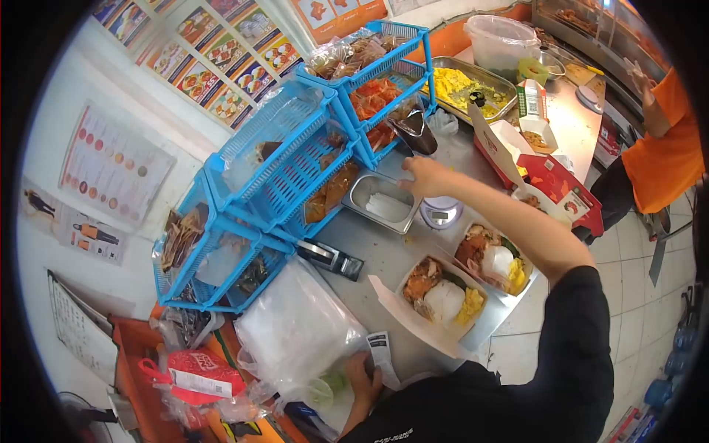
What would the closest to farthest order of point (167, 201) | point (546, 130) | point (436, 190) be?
point (436, 190) → point (167, 201) → point (546, 130)

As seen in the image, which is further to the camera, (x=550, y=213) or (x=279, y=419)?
(x=279, y=419)

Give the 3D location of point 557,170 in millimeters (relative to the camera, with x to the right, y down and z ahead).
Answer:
(409, -129, 342)

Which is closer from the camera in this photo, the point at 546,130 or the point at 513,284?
the point at 513,284

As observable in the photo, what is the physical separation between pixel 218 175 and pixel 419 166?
0.433 meters

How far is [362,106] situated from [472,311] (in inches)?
23.26

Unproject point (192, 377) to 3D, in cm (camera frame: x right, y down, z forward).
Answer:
(-50.4, 42.7, 40.4)

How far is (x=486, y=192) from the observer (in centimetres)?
28.2

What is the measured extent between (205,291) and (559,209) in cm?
106.3

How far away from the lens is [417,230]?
0.576 m

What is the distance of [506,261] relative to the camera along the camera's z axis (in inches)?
17.26

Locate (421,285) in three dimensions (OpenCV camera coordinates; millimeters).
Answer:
(120, 120, 476)

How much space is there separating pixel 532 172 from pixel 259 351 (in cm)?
84.9

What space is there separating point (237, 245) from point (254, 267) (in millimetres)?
135

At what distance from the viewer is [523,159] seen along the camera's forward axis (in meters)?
0.433

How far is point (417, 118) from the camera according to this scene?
563mm

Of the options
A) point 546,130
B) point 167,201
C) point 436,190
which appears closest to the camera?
point 436,190

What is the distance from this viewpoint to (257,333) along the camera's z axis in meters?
0.543

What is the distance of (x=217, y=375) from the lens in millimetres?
500

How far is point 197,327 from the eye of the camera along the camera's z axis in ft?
1.927

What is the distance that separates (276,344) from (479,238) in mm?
580

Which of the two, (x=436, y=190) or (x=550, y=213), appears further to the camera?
(x=550, y=213)

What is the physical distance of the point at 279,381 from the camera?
0.450m
